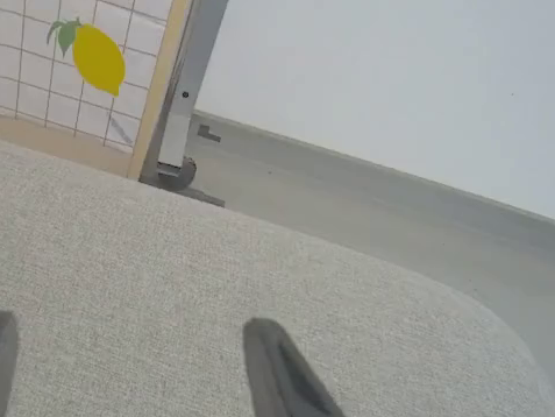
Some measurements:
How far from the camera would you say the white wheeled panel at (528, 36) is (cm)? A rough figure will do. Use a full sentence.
In camera coordinates, the white wheeled panel at (528, 36) has a depth of 104 centimeters.
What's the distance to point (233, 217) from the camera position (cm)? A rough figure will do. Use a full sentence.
As far as I can tell, point (233, 217) is 42 centimeters from the camera.
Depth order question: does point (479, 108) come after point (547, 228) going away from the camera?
no
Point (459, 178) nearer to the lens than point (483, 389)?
no
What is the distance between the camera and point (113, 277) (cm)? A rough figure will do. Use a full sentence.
In camera coordinates, point (113, 277) has a depth of 30 centimeters.
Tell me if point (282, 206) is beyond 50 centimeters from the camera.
yes
